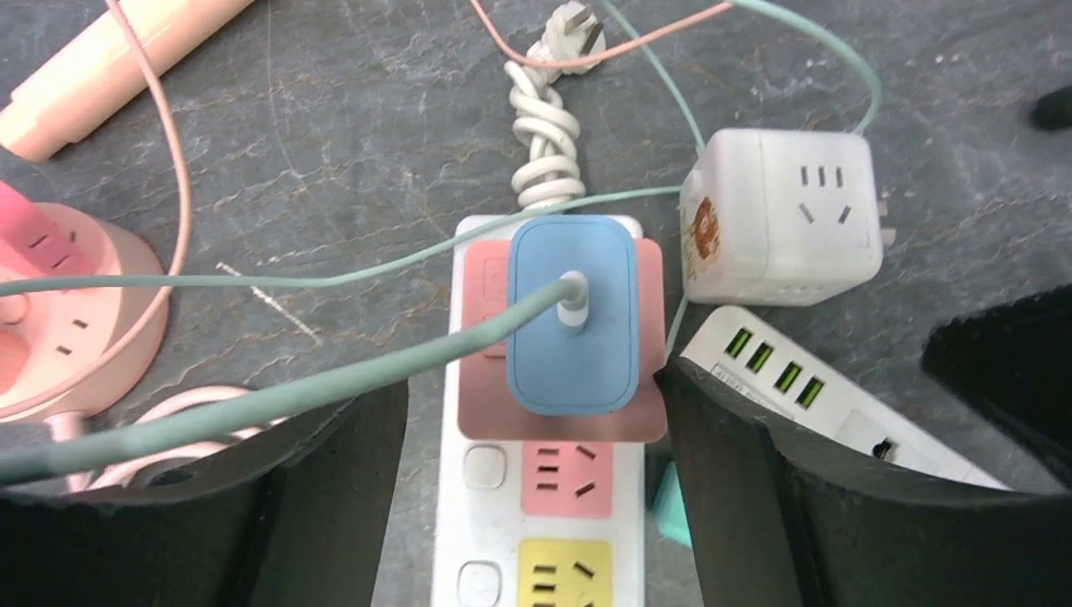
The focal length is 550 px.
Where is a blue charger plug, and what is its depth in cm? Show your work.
Location: (570, 361)
Opposite edges: (573, 215), (573, 414)
Span in pixels = 414 - 215 = 199 px
Physical span: about 4.2 cm
Depth = focal length * physical span / span in pixels = 550 * 4.2 / 199 = 11.6 cm
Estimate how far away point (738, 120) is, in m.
0.26
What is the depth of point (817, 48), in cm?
27.0
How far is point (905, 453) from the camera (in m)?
0.19
